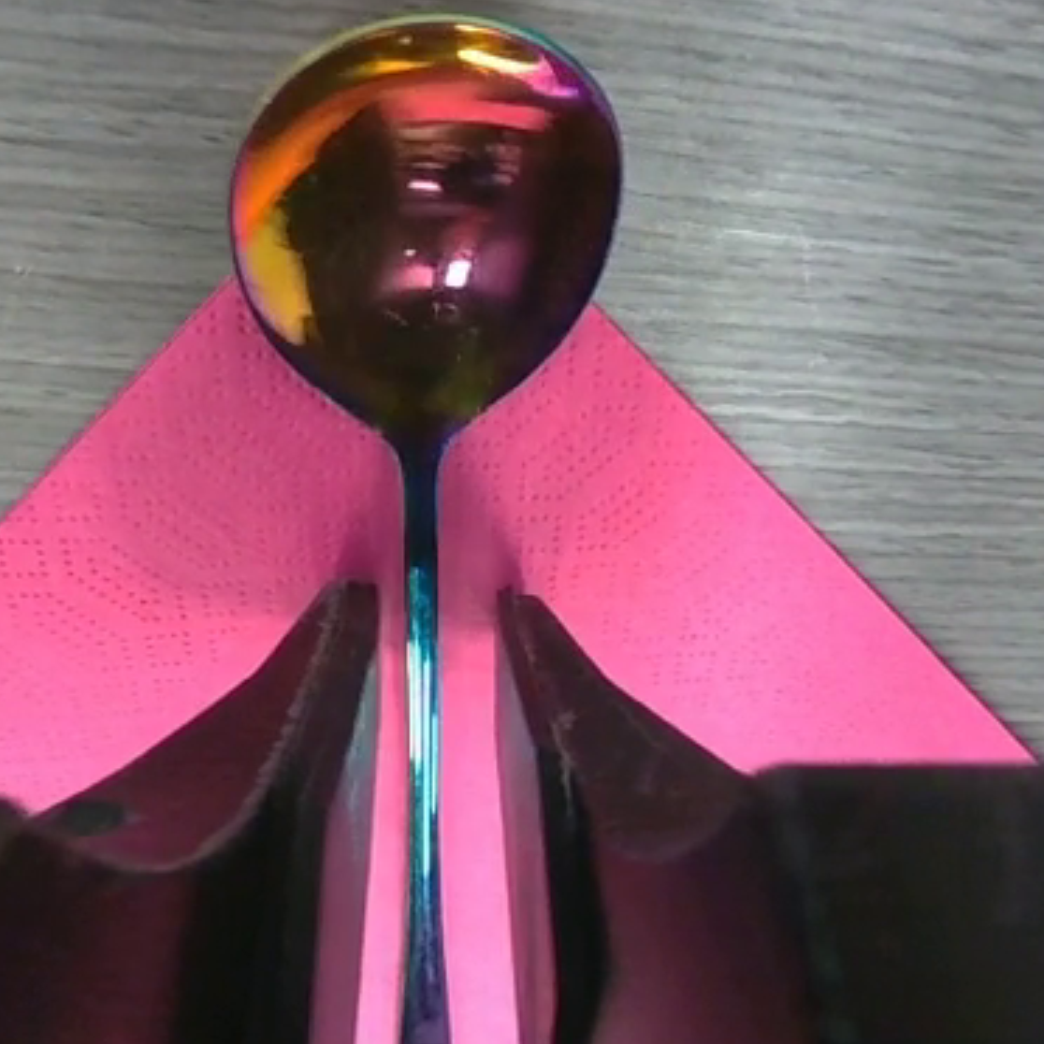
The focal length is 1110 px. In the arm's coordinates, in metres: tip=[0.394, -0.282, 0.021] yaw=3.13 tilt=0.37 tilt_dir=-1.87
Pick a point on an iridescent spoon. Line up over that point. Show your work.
Iridescent spoon: pixel (427, 183)
Going straight down, the gripper lands at: (432, 618)
Offset right in the image ~ -0.002 m
Offset up in the image ~ 0.060 m
Image right, in the arm's axes = (cos(yaw), sin(yaw)) = (cos(3.13), sin(3.13)) = (-1.000, 0.012)
Image up, in the arm's axes = (-sin(yaw), cos(yaw)) = (-0.012, -1.000)
Move = offset right * image right + offset up * image up = -0.002 * (-1.000, 0.012) + 0.060 * (-0.012, -1.000) = (0.001, -0.060) m
Target = tip + move = (0.394, -0.282) + (0.001, -0.060) = (0.395, -0.342) m
Distance to move = sqrt(0.001**2 + (-0.060)**2) = 0.060 m
Lined up to begin with (within 0.02 m)? 0.060 >= 0.02, so no
